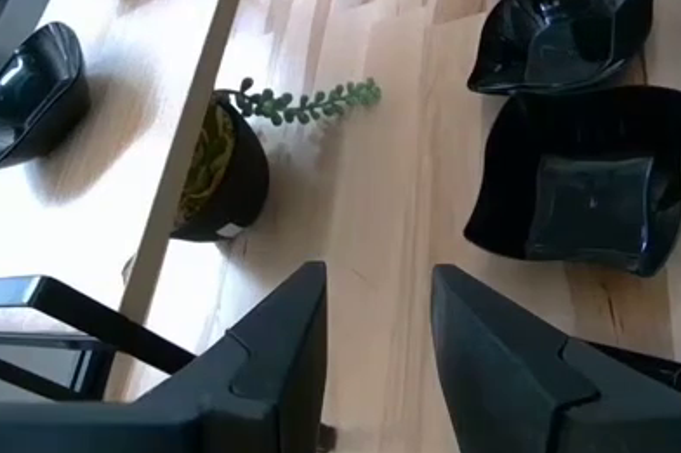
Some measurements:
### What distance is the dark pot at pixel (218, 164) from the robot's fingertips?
Around 26.5 cm, I'd say.

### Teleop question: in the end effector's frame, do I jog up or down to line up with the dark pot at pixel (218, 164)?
It's down.

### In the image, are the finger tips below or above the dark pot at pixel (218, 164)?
In the image, the finger tips are below the dark pot at pixel (218, 164).

